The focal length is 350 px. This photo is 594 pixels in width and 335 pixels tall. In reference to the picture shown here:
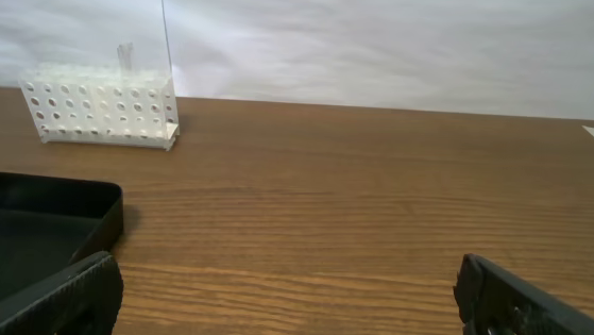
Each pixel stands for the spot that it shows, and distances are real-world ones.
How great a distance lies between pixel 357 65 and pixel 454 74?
169 mm

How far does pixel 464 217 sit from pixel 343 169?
152 mm

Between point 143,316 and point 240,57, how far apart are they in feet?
1.455

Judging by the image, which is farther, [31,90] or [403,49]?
[403,49]

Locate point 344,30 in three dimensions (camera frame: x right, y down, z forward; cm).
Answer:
(7.7, -22.2, 56.6)

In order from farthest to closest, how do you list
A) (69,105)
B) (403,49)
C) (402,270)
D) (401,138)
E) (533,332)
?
(403,49), (401,138), (69,105), (402,270), (533,332)

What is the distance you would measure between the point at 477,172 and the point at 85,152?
0.525 m

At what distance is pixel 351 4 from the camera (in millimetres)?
545

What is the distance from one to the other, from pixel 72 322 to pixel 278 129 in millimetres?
473

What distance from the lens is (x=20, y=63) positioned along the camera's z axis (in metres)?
0.591

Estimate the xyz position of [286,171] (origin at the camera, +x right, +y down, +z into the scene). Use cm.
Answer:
(-1.4, 0.5, 44.6)

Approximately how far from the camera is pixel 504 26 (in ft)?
1.847

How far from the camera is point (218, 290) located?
0.947 feet

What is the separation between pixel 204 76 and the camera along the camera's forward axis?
60.6 cm

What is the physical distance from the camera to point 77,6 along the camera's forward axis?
1.782ft

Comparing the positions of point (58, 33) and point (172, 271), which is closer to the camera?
point (172, 271)

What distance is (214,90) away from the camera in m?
0.621

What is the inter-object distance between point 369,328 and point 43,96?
1.537 ft

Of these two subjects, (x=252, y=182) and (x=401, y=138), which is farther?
(x=401, y=138)

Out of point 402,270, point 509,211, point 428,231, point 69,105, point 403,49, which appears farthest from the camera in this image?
point 403,49

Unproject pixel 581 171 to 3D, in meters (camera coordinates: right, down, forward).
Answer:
(0.400, 0.006, 0.496)

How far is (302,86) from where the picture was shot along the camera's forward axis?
61.7cm

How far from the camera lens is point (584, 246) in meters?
0.366
